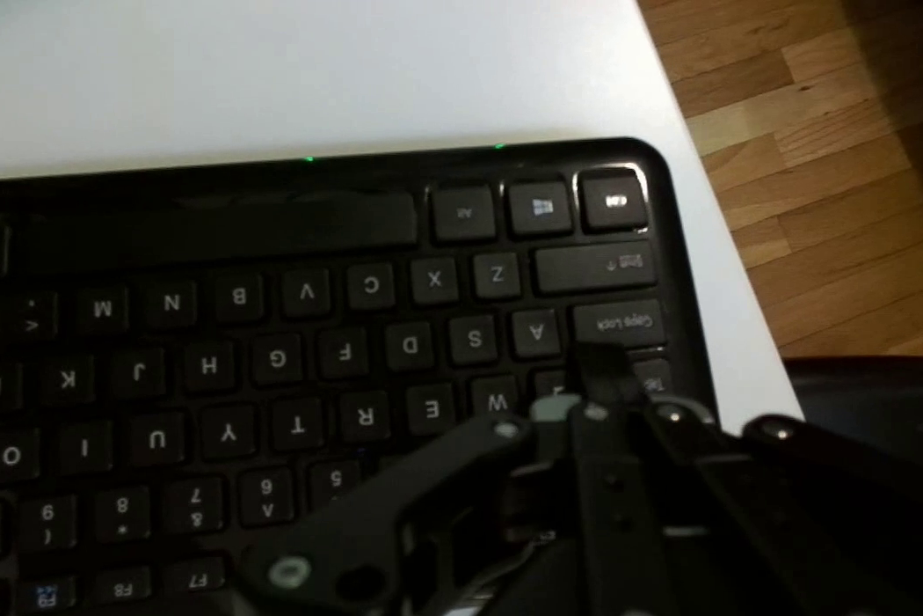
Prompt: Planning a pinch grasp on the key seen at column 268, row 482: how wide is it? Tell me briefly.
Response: Around 1.4 cm across.

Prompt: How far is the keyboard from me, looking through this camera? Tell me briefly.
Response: I'd estimate 18.7 cm.

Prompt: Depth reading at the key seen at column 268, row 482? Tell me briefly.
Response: The camera is 17.9 cm from the key seen at column 268, row 482.

